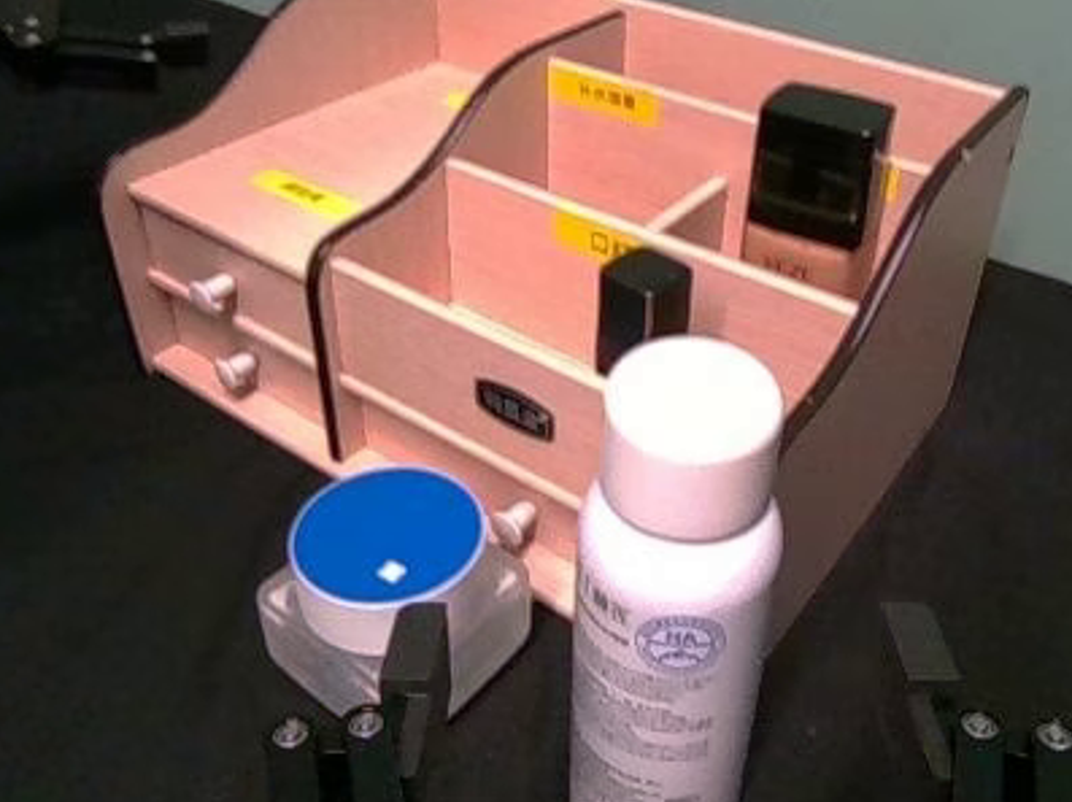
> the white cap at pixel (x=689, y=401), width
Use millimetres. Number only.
32
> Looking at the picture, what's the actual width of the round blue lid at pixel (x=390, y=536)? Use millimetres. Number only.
53
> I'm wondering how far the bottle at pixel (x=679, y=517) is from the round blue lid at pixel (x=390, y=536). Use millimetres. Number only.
118
